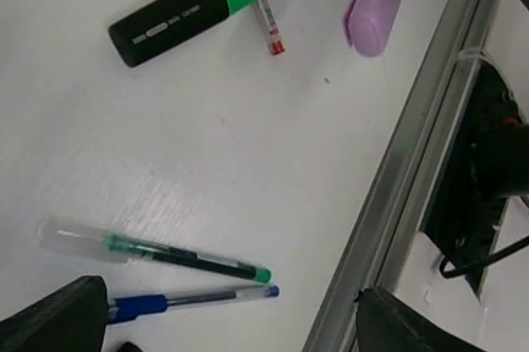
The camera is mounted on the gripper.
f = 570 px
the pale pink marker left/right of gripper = right
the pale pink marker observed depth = 24.8 cm
